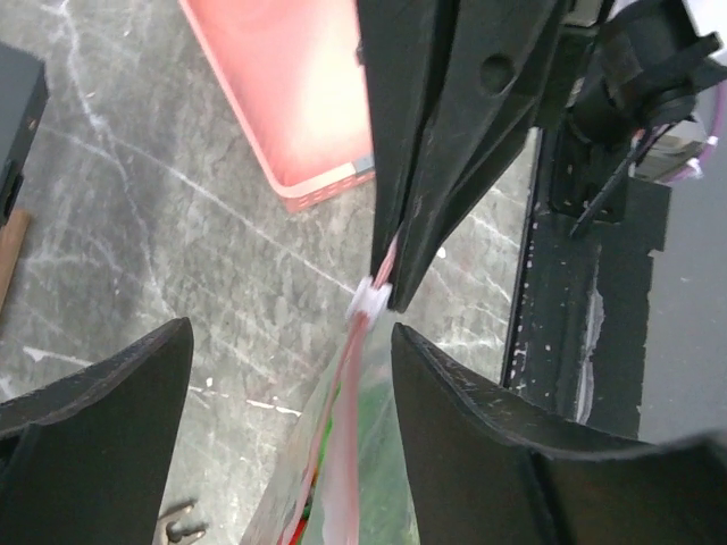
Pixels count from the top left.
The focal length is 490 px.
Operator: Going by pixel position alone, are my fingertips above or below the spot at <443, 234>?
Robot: below
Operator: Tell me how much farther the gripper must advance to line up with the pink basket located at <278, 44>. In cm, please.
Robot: 42.0
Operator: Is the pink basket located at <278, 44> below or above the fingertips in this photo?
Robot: above
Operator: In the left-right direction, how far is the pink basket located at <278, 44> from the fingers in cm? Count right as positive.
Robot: -3.3
